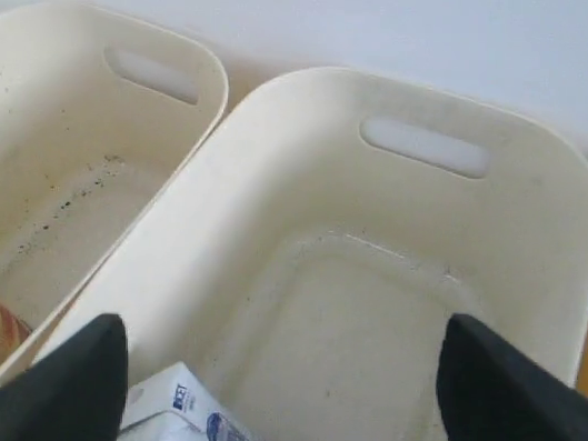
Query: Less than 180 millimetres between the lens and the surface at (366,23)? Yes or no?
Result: No.
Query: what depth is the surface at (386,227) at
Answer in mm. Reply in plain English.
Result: The camera sees the surface at (386,227) at a depth of 375 millimetres.
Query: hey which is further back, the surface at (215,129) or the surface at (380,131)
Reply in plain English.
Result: Measured from the camera, the farther of the surface at (215,129) and the surface at (380,131) is the surface at (380,131).
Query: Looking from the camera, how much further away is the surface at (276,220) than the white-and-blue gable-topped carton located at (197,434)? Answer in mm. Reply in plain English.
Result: The surface at (276,220) sits deeper in the scene than the white-and-blue gable-topped carton located at (197,434), by 126 millimetres.
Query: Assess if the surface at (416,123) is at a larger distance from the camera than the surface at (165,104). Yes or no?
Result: No.
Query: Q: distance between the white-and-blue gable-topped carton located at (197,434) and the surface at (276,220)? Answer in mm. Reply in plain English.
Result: The distance from the white-and-blue gable-topped carton located at (197,434) to the surface at (276,220) is 158 millimetres.
